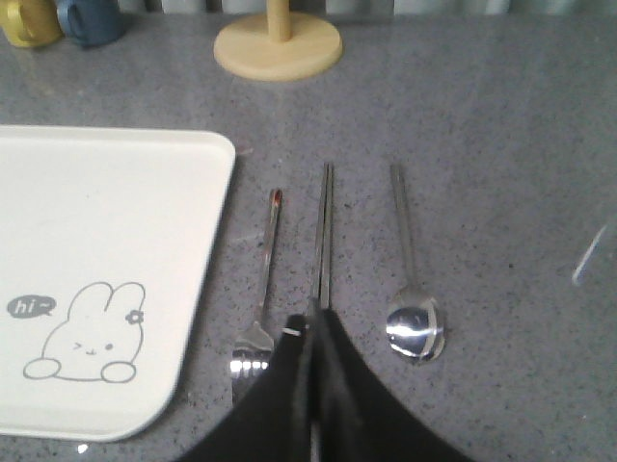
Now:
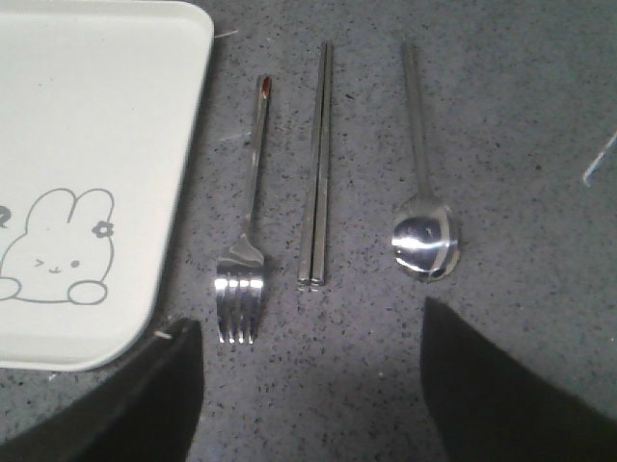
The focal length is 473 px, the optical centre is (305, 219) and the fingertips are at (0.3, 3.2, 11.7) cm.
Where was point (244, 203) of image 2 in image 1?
[257, 294]
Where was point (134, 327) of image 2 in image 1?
[158, 403]
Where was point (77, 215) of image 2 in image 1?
[113, 304]
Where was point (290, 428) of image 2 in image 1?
out of view
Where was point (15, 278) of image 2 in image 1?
[56, 359]
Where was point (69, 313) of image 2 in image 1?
[102, 390]
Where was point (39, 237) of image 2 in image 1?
[78, 323]
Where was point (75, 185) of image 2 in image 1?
[113, 279]
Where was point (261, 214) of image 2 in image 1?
[272, 303]
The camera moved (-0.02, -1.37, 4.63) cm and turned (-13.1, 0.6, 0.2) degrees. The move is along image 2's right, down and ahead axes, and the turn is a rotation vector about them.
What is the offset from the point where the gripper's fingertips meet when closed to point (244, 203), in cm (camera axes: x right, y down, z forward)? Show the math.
In image 1: (257, 294)
Lens distortion: small
Corrected for the turn = (257, 294) rotated by (13.1, -0.6, -0.2) degrees = (253, 185)
Disparity in y = 185 − 203 = -18 px
Pixels from centre = 185 − 219 = -34 px
Depth = (focal length × move down − pixels from centre × move ahead) / disparity = (473 × (-1.37) − (-34) × 4.63) / (-18) = (-648.01 − (-157.42)) / (-18) = -490.59 / (-18) = 27.3 cm
Right of the camera = (x − centre x) × depth / focal length = (244 − 305) × 27.3 / 473 = -3.5 cm
Down from the camera = (y − centre y) × depth / focal length = (203 − 219) × 27.3 / 473 = -0.9 cm
From the fingertips = (right, down, depth) − fingertips = (-3.5, -0.9, 27.3) − (0.3, 3.2, 11.7) = (-3.8, -4.1, 15.6) cm
Between the fingers? no
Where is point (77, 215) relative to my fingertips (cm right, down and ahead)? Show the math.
In image 1: (113, 304)
Lens distortion: small
Corrected for the turn = (113, 304) rotated by (13.1, -0.6, -0.2) degrees = (110, 196)
Disparity in x = 110 − 77 = 33 px
Pixels from centre = 110 − 305 = -195 px
Depth = (focal length × move right − pixels from centre × move ahead) / disparity = (473 × (-0.02) − (-195) × 4.63) / 33 = (-9.46 − (-902.85)) / 33 = 893.39 / 33 = 27.1 cm
Right of the camera ≈ -12.9 cm
Down from the camera ≈ -0.3 cm
From the fingertips = (right, down, depth) − fingertips = (-12.9, -0.3, 27.1) − (0.3, 3.2, 11.7) = (-13.2, -3.5, 15.4) cm
Between the fingers? no
